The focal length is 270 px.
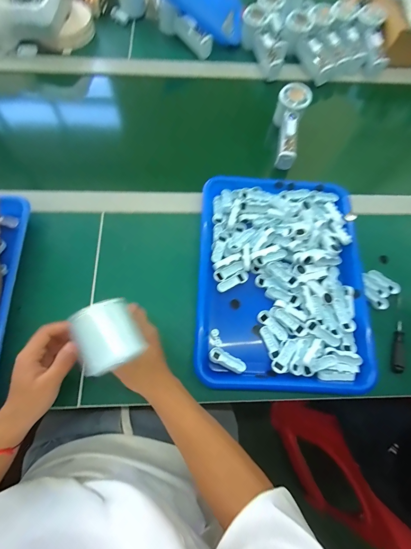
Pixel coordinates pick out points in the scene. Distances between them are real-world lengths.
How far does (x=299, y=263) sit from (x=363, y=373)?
0.175 metres

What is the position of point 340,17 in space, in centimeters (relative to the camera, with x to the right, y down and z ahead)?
(28.9, -54.9, 58.1)

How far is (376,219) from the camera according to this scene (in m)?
0.468

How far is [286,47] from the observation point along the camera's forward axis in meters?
0.575

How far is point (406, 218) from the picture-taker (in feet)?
1.534

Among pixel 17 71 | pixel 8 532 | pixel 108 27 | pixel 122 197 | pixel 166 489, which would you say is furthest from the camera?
pixel 108 27

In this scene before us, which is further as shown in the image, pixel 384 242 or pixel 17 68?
pixel 17 68

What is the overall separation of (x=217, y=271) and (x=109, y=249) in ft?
0.619

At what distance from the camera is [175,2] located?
566mm

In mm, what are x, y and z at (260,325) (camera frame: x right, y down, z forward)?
(82, 76, 404)

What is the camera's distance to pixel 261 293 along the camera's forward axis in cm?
42.9

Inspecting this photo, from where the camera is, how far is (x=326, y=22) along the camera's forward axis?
0.571 meters

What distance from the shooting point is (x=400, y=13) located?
549 millimetres

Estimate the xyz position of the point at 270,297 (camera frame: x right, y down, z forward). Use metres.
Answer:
(0.100, 0.035, 0.419)

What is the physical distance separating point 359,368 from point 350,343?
0.035 metres

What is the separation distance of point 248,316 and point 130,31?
2.300 feet

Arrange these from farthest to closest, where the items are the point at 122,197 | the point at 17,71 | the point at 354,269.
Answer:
1. the point at 17,71
2. the point at 122,197
3. the point at 354,269

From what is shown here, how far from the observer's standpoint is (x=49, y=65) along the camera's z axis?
1.915ft

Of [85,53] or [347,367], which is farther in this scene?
[85,53]

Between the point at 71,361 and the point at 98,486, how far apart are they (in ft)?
0.492

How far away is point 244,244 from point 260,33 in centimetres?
46.1

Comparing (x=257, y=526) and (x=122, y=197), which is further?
(x=122, y=197)

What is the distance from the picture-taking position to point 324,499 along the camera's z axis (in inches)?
35.53
